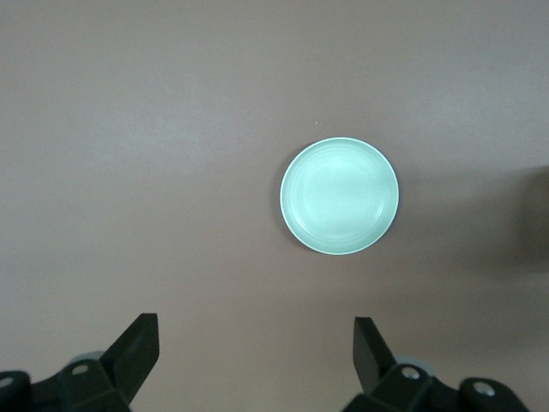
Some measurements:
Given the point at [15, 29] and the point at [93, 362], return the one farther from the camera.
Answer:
point at [15, 29]
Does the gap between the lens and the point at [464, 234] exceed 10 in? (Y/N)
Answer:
Y.
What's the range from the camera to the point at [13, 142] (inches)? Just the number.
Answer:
21.6
